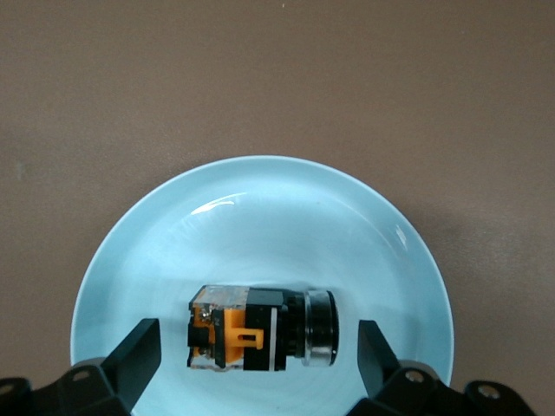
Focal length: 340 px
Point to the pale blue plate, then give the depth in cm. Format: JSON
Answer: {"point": [261, 217], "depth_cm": 17.3}
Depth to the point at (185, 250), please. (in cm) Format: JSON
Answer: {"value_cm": 17.3}
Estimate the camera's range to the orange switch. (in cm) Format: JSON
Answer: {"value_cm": 14.6}
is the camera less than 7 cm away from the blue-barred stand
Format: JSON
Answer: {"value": null}
